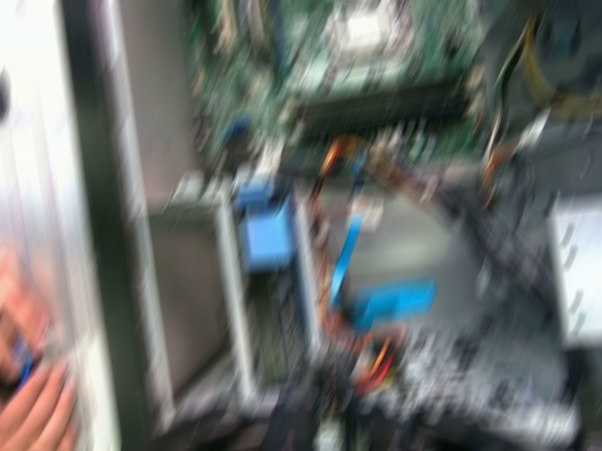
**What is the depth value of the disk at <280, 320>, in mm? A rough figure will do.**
roughly 193 millimetres

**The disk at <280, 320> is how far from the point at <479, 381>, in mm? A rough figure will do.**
roughly 132 millimetres

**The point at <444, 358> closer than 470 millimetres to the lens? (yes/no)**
yes

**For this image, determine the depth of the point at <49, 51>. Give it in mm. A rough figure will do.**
roughly 374 millimetres

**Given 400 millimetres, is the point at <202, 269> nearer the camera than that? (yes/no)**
yes

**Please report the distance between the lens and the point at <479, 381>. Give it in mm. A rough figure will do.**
roughly 226 millimetres

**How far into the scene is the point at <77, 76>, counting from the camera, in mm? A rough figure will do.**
roughly 181 millimetres

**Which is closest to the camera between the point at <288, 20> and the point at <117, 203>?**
the point at <117, 203>

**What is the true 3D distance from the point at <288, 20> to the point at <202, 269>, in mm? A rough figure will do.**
roughly 230 millimetres

